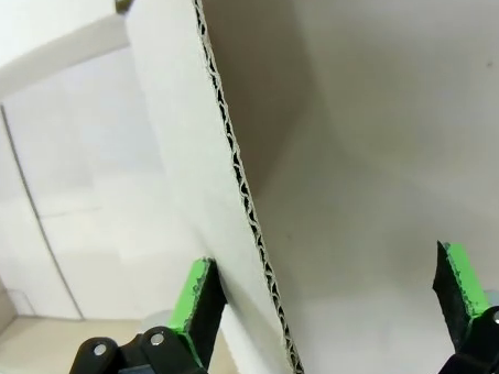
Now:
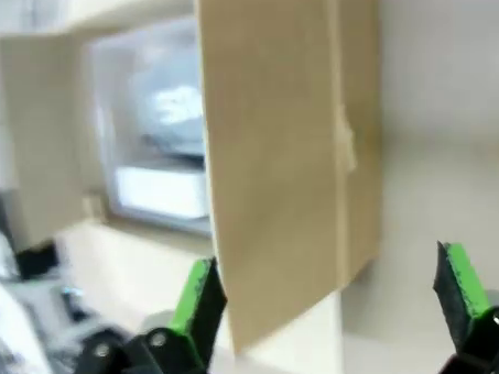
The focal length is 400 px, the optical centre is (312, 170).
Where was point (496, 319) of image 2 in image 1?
on the gripper
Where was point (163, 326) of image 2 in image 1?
on the gripper
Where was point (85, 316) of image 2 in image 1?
out of view
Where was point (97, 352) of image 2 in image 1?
on the gripper
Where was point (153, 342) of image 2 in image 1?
on the gripper
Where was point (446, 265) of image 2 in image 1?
on the gripper
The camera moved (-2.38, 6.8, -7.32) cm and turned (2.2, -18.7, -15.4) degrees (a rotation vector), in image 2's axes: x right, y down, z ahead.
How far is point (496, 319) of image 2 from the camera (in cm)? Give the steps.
Match in image 1: it moves with the camera, so can't triangulate
Estimated depth: about 9.7 cm
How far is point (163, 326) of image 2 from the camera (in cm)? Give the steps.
Match in image 1: it moves with the camera, so can't triangulate
Estimated depth: about 10.6 cm
